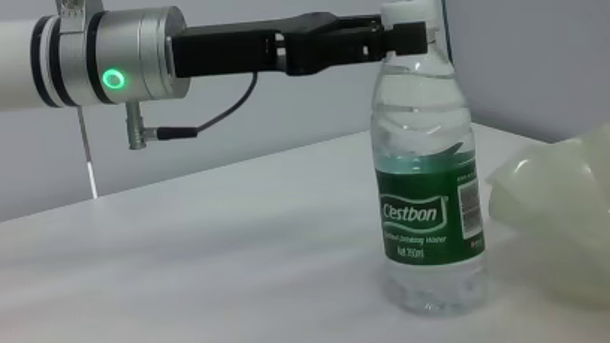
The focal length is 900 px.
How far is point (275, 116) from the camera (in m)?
0.951
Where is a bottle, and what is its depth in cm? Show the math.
Position in the image: (422, 135)
Edge pixels: (409, 2), (440, 313)
Size in the image = sqrt((440 - 409)**2 + (313 - 2)**2) = 313 px
True size ~ 17.9 cm
Distance from the camera = focal length * true size / size in the image = 900 * 17.9 / 313 = 51.5 cm
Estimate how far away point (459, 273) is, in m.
0.517
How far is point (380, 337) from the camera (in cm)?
51.0
